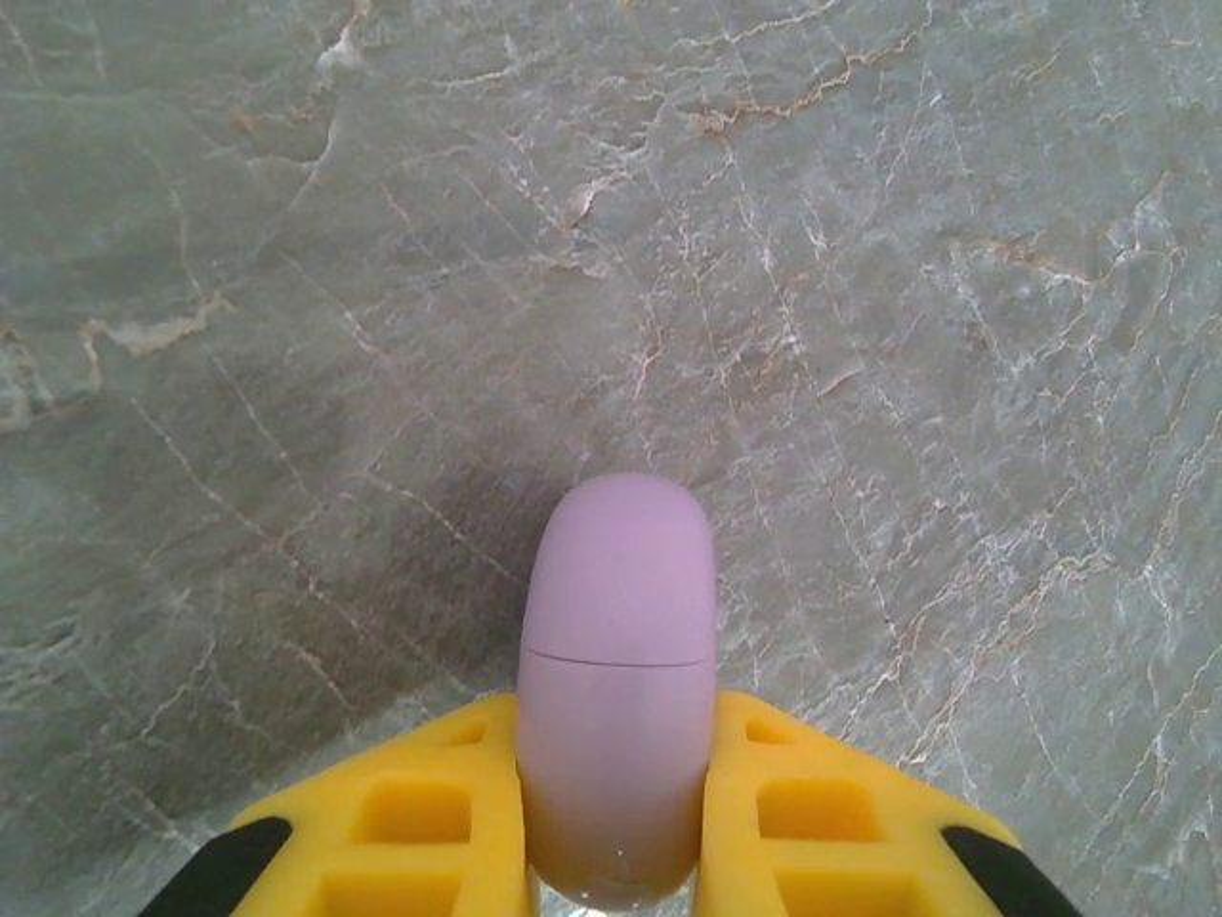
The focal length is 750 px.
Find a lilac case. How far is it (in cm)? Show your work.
Location: (615, 667)
Opposite edges: (516, 690), (715, 690)
Apparent size = 715 - 516 = 199 px
Physical size ≈ 1.9 cm
Distance from the camera = focal length * physical size / apparent size = 750 * 1.9 / 199 = 7.2 cm
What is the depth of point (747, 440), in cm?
12.8
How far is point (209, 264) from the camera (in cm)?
9.1
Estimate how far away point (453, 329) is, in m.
0.105
